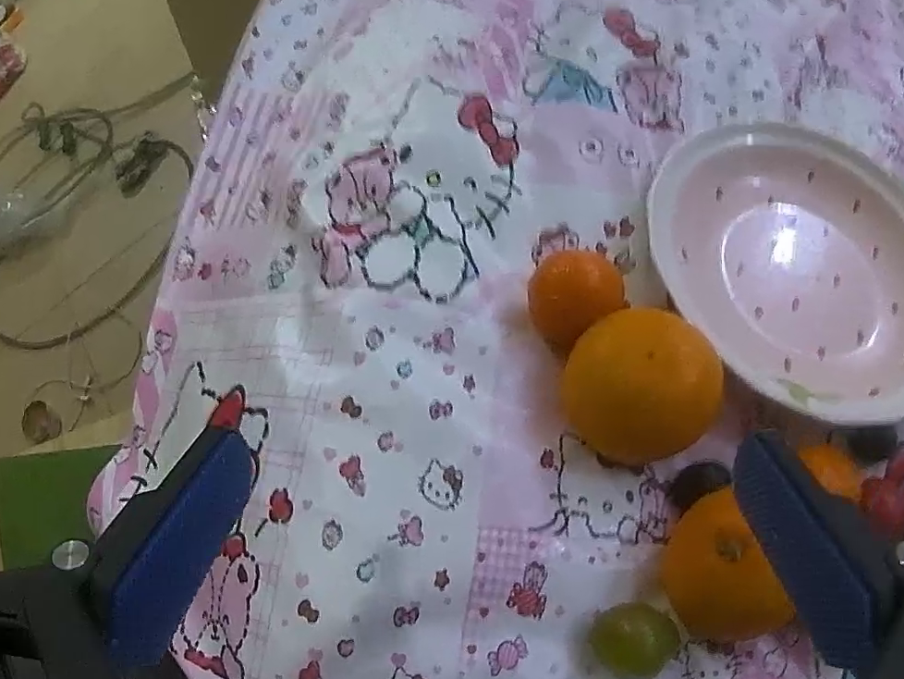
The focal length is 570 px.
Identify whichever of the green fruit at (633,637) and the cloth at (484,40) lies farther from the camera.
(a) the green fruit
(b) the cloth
b
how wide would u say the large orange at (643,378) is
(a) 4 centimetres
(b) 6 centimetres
b
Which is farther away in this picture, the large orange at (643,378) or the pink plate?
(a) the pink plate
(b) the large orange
a
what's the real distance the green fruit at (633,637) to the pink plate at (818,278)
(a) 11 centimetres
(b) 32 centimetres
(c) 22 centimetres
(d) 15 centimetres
c
